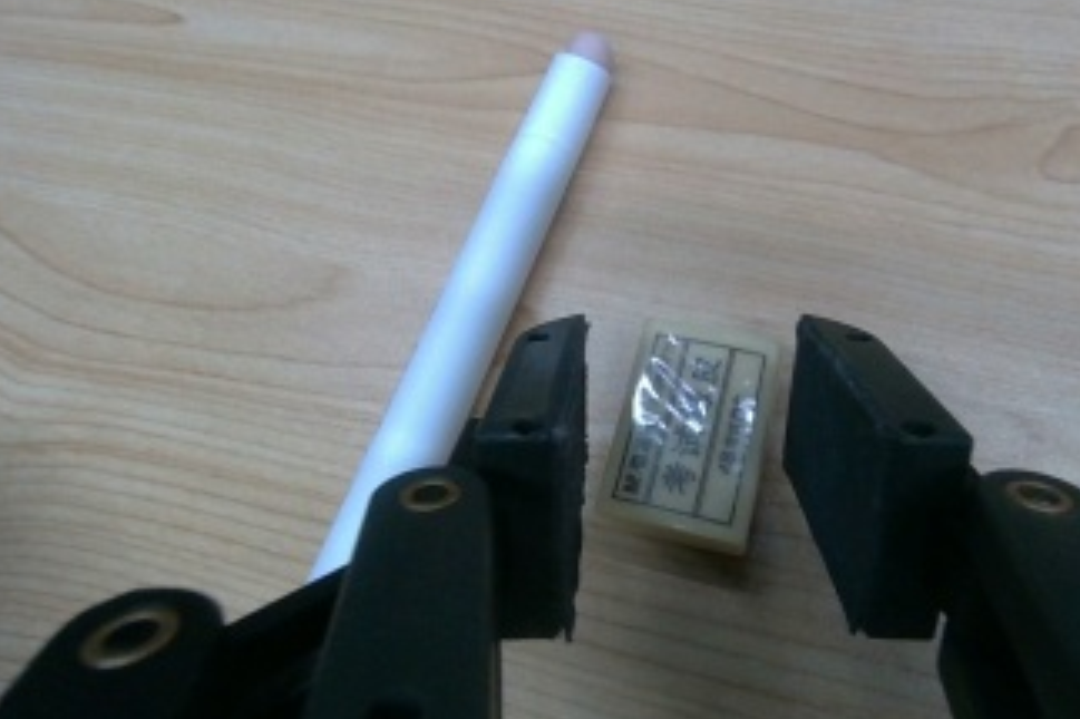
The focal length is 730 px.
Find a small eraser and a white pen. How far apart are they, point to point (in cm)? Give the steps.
Small eraser: at (683, 453), depth ~ 10.6 cm
White pen: at (433, 399), depth ~ 11.6 cm
Difference across the image ~ 4.0 cm
Depth difference = 11.6 - 10.6 = 1.0 cm
Straight-line distance = sqrt(difference across the image**2 + depth difference**2) = sqrt(4.0**2 + 1.0**2) = 4.1 cm
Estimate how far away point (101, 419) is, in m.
0.132
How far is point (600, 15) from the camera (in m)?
0.164
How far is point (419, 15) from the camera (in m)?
0.170
